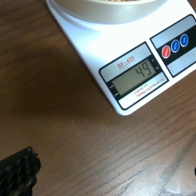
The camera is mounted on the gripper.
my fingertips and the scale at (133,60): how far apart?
About 136 mm.

